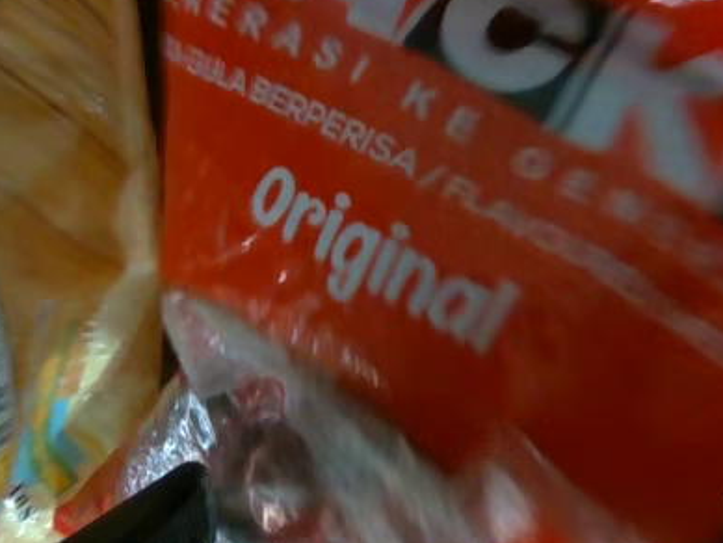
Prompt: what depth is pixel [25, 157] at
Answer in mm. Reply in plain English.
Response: Roughly 99 millimetres from the viewpoint.

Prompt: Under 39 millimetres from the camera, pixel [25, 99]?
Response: No

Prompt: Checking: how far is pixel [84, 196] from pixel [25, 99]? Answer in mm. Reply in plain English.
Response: Roughly 16 millimetres in a straight line.

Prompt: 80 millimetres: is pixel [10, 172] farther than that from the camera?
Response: Yes

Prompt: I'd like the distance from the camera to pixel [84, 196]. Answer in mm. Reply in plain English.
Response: Somewhere near 101 millimetres.

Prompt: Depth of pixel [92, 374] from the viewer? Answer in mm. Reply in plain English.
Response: Roughly 107 millimetres from the viewpoint.

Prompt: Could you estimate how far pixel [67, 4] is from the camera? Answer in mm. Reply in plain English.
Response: Roughly 94 millimetres from the viewpoint.

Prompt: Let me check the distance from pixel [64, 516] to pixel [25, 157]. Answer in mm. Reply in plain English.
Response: Just about 62 millimetres.

